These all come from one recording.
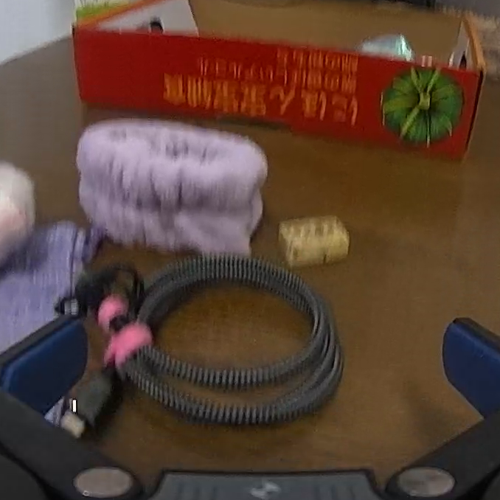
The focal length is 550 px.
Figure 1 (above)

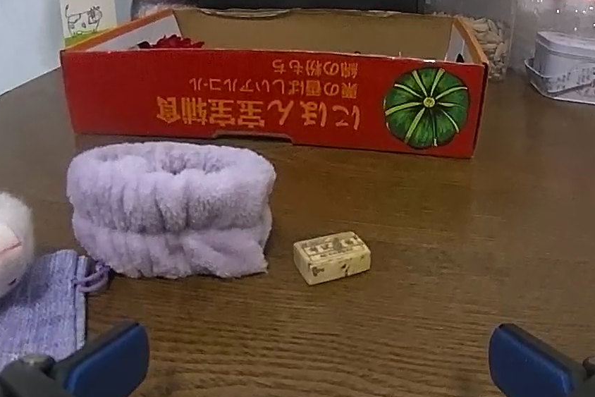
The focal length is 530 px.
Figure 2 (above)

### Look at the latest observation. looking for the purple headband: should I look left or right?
Left

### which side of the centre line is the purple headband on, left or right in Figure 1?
Left

